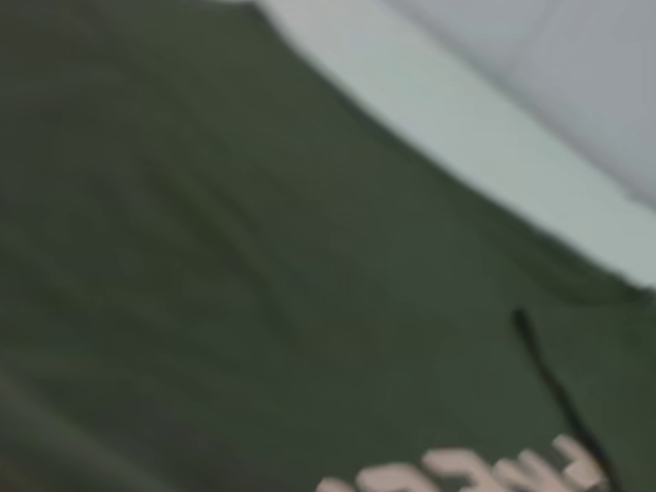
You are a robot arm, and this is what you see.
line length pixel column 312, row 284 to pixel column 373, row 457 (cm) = 11.5
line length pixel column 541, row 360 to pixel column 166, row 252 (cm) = 19.5
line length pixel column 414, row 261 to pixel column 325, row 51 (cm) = 35.4
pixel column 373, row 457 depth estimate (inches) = 15.6
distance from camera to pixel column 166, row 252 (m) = 0.452
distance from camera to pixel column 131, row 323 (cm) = 39.2
